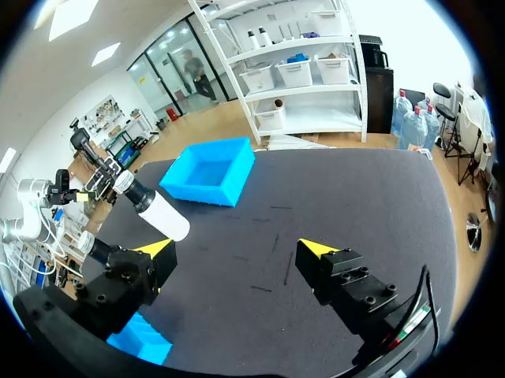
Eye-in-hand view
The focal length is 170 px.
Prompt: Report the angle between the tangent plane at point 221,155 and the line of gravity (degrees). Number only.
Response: 7

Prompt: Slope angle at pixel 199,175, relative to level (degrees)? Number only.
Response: 3

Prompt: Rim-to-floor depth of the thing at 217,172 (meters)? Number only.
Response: 0.07

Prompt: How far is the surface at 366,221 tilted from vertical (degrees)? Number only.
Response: 90

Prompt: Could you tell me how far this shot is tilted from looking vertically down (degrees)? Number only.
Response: 44

